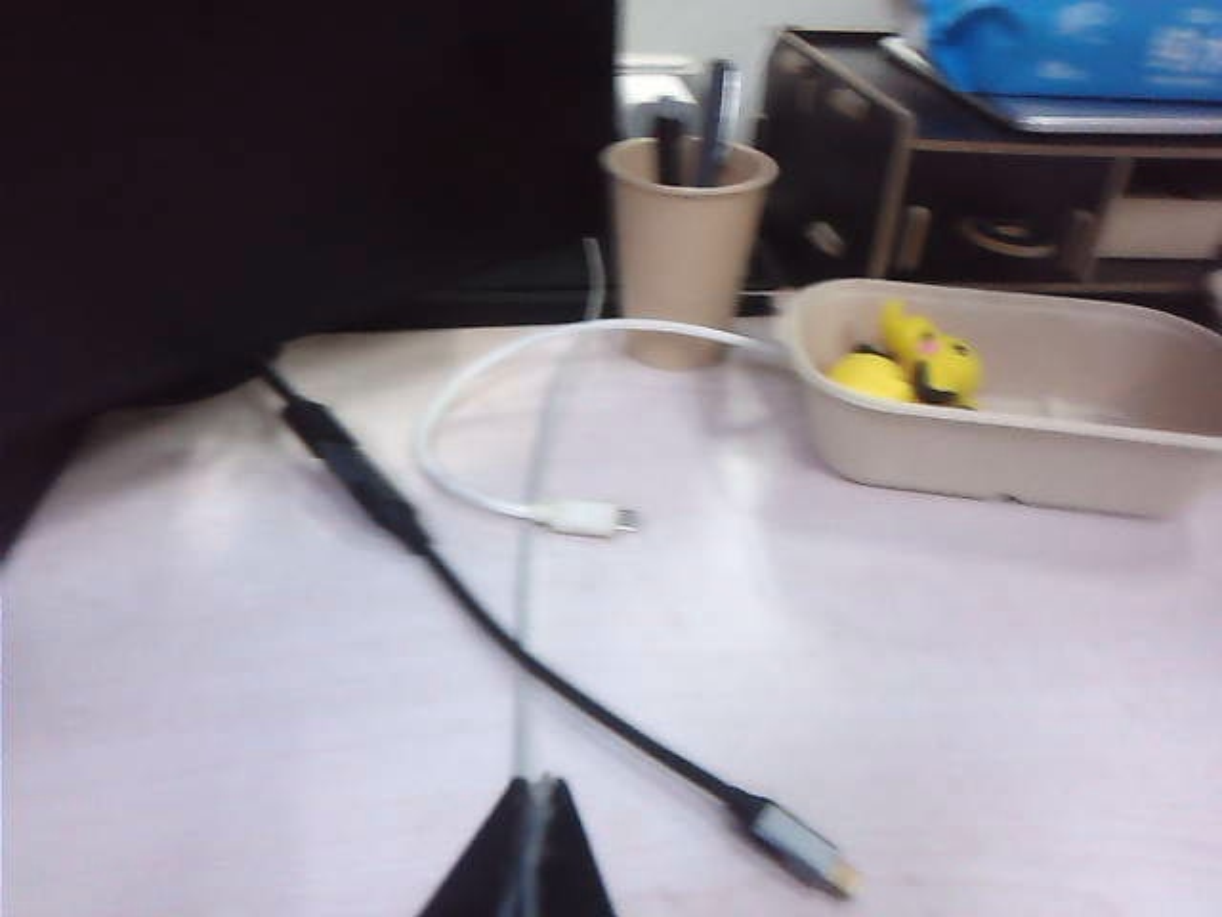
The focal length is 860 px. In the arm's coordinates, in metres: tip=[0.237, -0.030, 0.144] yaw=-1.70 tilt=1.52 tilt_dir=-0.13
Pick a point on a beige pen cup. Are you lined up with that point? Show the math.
Beige pen cup: pixel (684, 239)
Going straight down, the gripper lands: below the image
Offset right in the image ≈ 0.032 m
Offset up in the image ≈ 0.305 m
Image right, in the arm's axes = (cos(yaw), sin(yaw)) = (cos(-1.70), sin(-1.70)) = (-0.129, -0.992)
Image up, in the arm's axes = (-sin(yaw), cos(yaw)) = (0.992, -0.129)
Move = offset right × image right + offset up × image up = 0.032 × (-0.129, -0.992) + 0.305 × (0.992, -0.129) = (0.298, -0.071) m
Goal = tip + move = (0.237, -0.030) + (0.298, -0.071) = (0.535, -0.101) m
Distance to move = √(0.298² + (-0.071)²) = 0.306 m
Lined up (within 0.02 m)? 0.306 ≥ 0.02, so no
